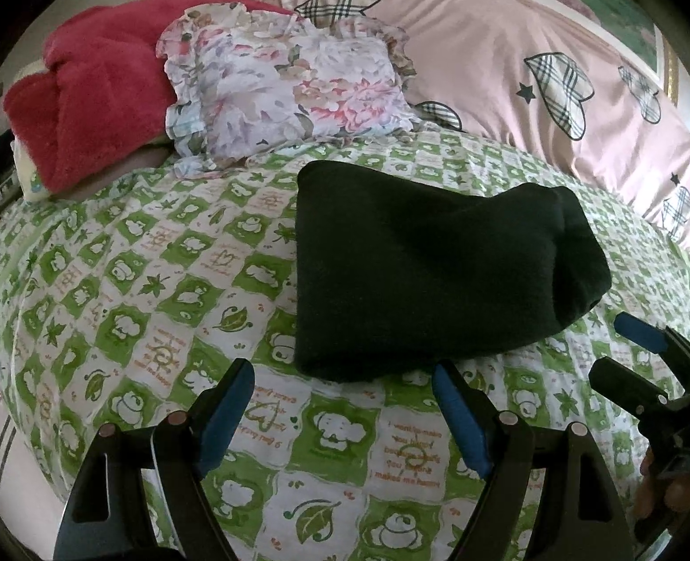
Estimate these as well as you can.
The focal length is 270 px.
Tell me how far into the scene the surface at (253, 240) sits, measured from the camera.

22.9 cm or so.

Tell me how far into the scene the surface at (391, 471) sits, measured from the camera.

11.2 cm or so.

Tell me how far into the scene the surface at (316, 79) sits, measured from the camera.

33.2 cm or so.

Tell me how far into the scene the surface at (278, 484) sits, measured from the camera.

10.2 cm or so.

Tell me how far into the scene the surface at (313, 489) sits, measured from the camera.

10.3 cm or so.

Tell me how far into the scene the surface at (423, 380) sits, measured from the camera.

15.3 cm or so.

